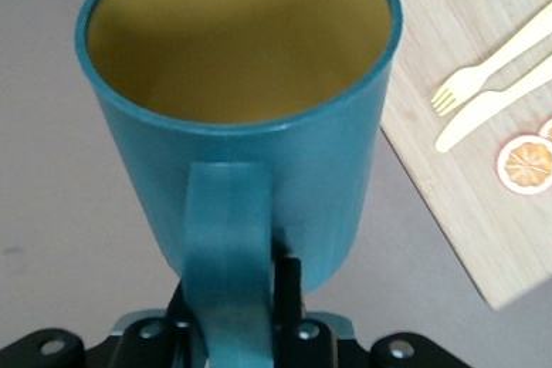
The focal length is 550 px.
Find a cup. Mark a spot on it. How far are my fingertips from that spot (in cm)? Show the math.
Where the fingertips would meet: at (242, 311), depth ≈ 16.4 cm
Cup: at (236, 46), depth ≈ 18.2 cm
Ahead = object depth - fingertip depth = 18.2 - 16.4 = 1.8 cm
Right of the fingertips ≈ -0.3 cm
Down from the fingertips ≈ -8.1 cm
Straight-line distance = √(ahead² + right² + down²) = √(1.8² + (-0.3)² + (-8.1)²) = 8.3 cm
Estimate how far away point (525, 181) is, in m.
0.521
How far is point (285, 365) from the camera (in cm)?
10.2
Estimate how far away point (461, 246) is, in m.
0.529
